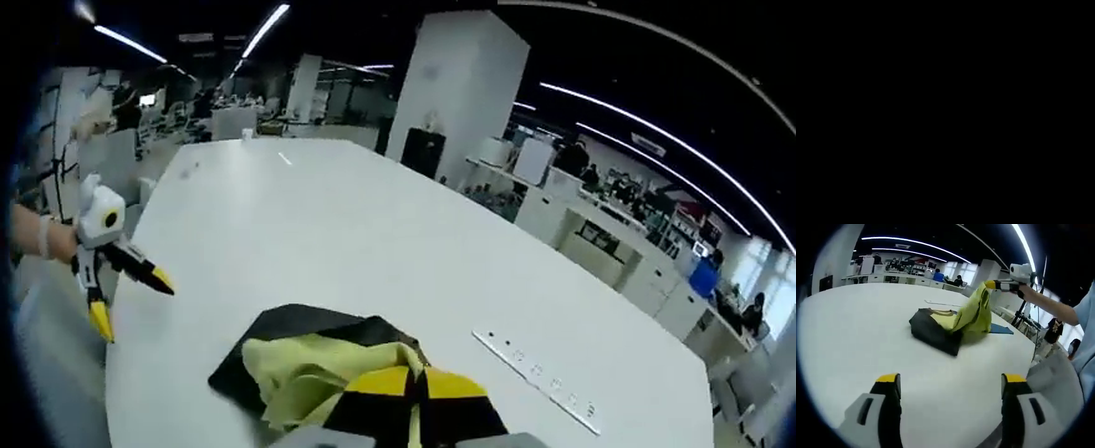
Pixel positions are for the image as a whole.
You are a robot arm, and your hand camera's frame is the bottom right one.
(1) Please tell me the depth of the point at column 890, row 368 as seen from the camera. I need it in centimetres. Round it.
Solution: roughly 16 centimetres
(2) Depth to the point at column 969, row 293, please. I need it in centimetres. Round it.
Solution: roughly 297 centimetres
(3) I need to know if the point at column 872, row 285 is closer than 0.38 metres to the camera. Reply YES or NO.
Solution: NO
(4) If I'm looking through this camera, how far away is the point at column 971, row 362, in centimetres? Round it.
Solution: roughly 25 centimetres
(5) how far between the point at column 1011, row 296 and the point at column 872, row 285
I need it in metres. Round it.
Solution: roughly 5.16 metres
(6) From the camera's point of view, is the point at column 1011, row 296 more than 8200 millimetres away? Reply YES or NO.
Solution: NO
